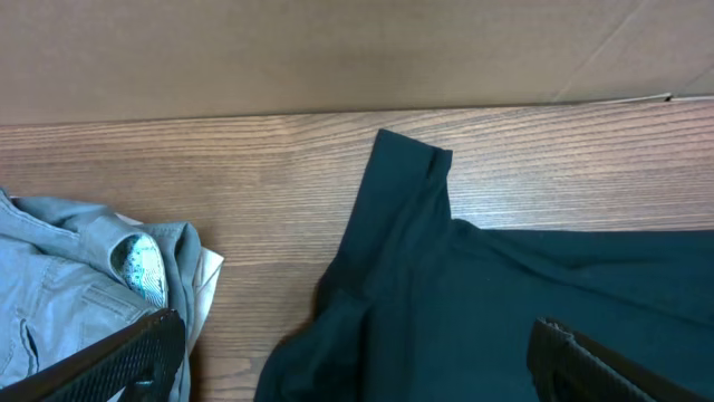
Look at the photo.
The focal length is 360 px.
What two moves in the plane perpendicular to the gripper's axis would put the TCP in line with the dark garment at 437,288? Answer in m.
0.077 meters to the right and 0.155 meters down.
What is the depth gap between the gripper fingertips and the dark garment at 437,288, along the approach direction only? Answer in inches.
8.0 inches.
